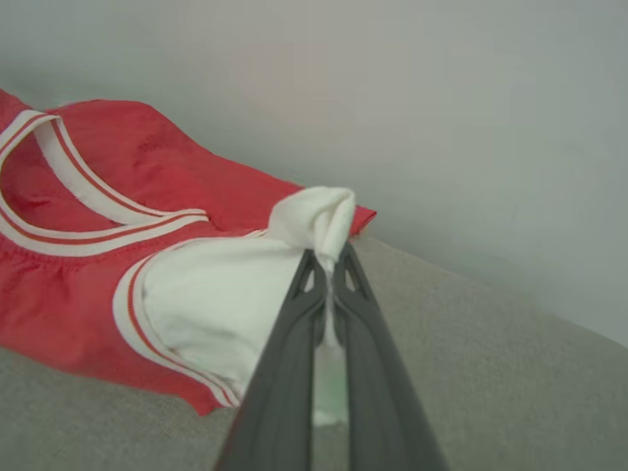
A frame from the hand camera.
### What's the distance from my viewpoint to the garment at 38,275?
Approx. 8.0 in.

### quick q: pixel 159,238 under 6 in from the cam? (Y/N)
N.

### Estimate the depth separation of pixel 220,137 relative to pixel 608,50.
Approx. 8.6 in.

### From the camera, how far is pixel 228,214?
Approx. 9.8 in.

